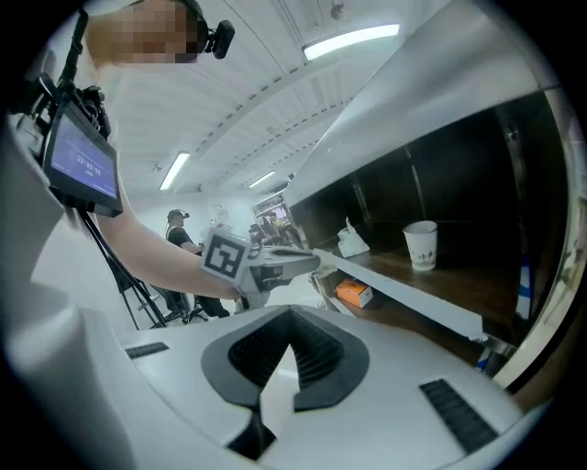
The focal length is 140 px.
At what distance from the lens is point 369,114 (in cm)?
10.9

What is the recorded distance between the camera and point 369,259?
14.40 inches

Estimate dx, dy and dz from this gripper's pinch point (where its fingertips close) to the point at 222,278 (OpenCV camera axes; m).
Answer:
(-0.099, 0.012, 0.085)

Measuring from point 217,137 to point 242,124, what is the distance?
468 millimetres

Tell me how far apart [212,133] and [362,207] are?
260.5cm

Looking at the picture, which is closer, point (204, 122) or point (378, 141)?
point (378, 141)

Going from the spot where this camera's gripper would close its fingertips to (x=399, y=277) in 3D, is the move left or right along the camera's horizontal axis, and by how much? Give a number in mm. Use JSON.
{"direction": "right", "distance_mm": 229}

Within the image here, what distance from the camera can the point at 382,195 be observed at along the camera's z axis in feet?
1.83

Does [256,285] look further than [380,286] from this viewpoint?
No

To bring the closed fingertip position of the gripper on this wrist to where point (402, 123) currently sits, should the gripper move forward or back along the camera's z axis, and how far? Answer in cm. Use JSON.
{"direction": "back", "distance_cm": 2.1}

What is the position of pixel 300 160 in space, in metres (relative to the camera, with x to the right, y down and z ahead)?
(0.210, -2.137, 3.657)

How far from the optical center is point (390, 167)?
46.2cm

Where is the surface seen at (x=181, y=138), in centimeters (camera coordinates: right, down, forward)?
(-175.4, -153.0, 156.2)

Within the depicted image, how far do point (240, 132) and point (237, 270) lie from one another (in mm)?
2848

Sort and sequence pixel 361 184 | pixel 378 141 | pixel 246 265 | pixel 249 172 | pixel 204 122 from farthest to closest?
1. pixel 249 172
2. pixel 204 122
3. pixel 361 184
4. pixel 246 265
5. pixel 378 141

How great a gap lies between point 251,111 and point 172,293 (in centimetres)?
304.1

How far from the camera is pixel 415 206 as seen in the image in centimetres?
43.1

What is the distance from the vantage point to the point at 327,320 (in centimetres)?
8.0

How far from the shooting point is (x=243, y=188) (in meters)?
4.22

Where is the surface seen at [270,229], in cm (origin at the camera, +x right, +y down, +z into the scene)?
(-61.0, -14.9, 367.5)

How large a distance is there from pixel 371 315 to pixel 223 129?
2820 mm

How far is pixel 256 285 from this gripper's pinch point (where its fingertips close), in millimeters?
116

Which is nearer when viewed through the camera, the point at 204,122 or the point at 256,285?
the point at 256,285

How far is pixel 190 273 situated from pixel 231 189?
4.36 meters

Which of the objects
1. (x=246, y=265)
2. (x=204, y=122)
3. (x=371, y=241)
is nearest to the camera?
(x=246, y=265)

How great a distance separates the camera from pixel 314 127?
262.4 cm

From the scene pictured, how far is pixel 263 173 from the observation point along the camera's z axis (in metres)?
3.93
